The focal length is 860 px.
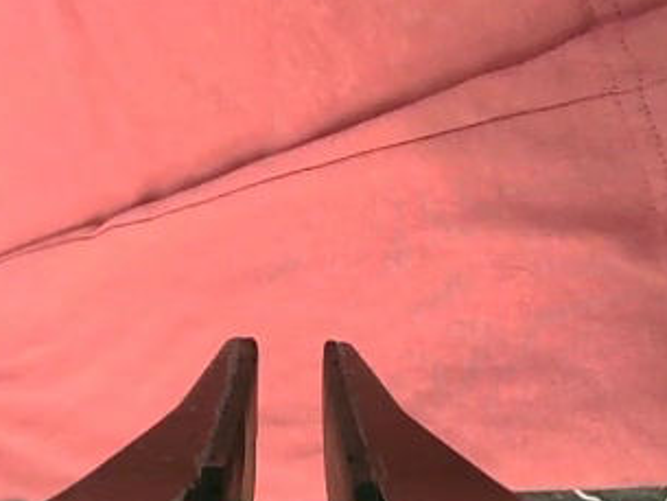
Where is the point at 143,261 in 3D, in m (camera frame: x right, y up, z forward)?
(-0.067, -0.004, 0.301)

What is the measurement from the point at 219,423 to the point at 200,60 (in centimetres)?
17.8

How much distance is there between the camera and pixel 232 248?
277 mm

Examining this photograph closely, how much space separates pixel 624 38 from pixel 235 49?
4.38 inches

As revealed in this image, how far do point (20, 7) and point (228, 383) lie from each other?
0.218 meters

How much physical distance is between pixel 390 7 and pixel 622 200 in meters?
0.077

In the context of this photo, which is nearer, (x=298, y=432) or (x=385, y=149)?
(x=385, y=149)

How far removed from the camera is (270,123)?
0.256 m

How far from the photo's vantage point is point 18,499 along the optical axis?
401 mm

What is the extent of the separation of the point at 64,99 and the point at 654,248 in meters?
0.198

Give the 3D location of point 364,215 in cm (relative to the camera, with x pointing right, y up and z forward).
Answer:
(0.9, 1.0, 24.9)

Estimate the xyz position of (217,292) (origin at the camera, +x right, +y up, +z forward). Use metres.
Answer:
(-0.039, -0.014, 0.289)

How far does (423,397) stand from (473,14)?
0.113 metres

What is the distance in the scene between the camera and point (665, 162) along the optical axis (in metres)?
0.204

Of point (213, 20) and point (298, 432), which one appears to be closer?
point (213, 20)

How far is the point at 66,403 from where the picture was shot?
355 millimetres

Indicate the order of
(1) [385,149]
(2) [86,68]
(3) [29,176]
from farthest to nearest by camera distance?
(3) [29,176]
(2) [86,68]
(1) [385,149]

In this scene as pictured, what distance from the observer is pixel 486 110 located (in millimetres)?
220

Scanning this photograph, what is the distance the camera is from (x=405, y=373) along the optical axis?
26.2cm

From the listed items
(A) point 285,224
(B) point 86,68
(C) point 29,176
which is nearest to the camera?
(A) point 285,224

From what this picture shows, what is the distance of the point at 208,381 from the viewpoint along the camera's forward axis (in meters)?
0.121

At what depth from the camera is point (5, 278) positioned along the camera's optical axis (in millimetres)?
344

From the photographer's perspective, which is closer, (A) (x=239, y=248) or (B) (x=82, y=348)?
(A) (x=239, y=248)
